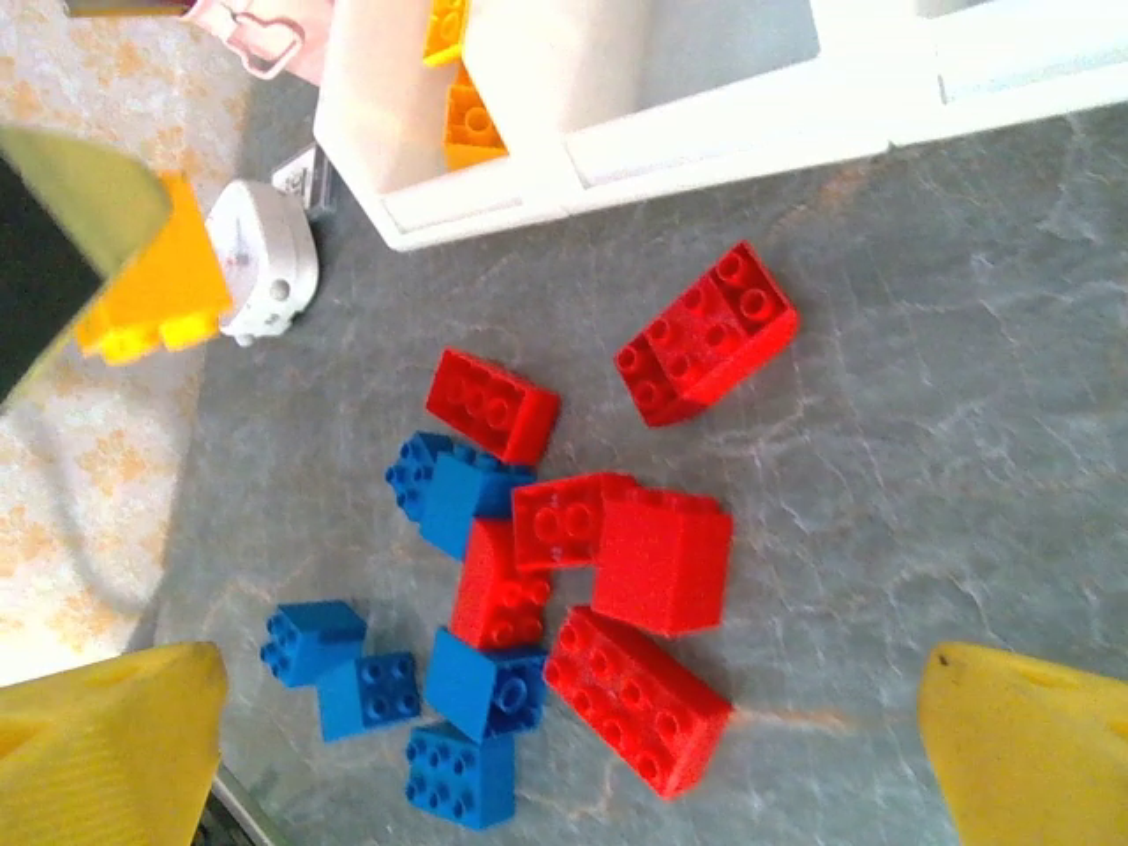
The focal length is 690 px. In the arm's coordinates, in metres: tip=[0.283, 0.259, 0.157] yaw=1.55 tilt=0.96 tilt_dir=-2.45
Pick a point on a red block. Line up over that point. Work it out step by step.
Red block: at (644, 704)
Spot straight below the gripper: (913, 619)
Offset right in the image: about -0.078 m
Offset up in the image: about -0.028 m
Image right, in the arm's axes = (cos(yaw), sin(yaw)) = (cos(1.55), sin(1.55)) = (0.021, 1.000)
Image up, in the arm's axes = (-sin(yaw), cos(yaw)) = (-1.000, 0.021)
Move = offset right * image right + offset up * image up = -0.078 * (0.021, 1.000) + (-0.028) * (-1.000, 0.021) = (0.026, -0.079) m
Target = tip + move = (0.283, 0.259) + (0.026, -0.079) = (0.309, 0.180) m
Length of the move = sqrt(0.026^2 + (-0.079)^2) = 0.083 m
Already lined up (within 0.02 m)? 0.083 >= 0.02, so no
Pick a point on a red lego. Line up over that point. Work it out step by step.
Red lego: at (730, 325)
Spot straight below the gripper: (913, 619)
Offset right in the image: about -0.040 m
Offset up in the image: about 0.092 m
Image right, in the arm's axes = (cos(yaw), sin(yaw)) = (cos(1.55), sin(1.55)) = (0.021, 1.000)
Image up, in the arm's axes = (-sin(yaw), cos(yaw)) = (-1.000, 0.021)
Move = offset right * image right + offset up * image up = -0.040 * (0.021, 1.000) + 0.092 * (-1.000, 0.021) = (-0.093, -0.038) m
Target = tip + move = (0.283, 0.259) + (-0.093, -0.038) = (0.190, 0.221) m
Length of the move = sqrt((-0.093)^2 + (-0.038)^2) = 0.100 m
Already lined up (within 0.02 m)? 0.100 >= 0.02, so no
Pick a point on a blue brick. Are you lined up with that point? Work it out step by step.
Blue brick: at (460, 779)
Spot straight below the gripper: (913, 619)
Offset right in the image: about -0.174 m
Offset up in the image: about -0.069 m
Image right, in the arm's axes = (cos(yaw), sin(yaw)) = (cos(1.55), sin(1.55)) = (0.021, 1.000)
Image up, in the arm's axes = (-sin(yaw), cos(yaw)) = (-1.000, 0.021)
Move = offset right * image right + offset up * image up = -0.174 * (0.021, 1.000) + (-0.069) * (-1.000, 0.021) = (0.065, -0.175) m
Target = tip + move = (0.283, 0.259) + (0.065, -0.175) = (0.348, 0.084) m
Length of the move = sqrt(0.065^2 + (-0.175)^2) = 0.187 m
Lined up (within 0.02 m)? 0.187 >= 0.02, so no
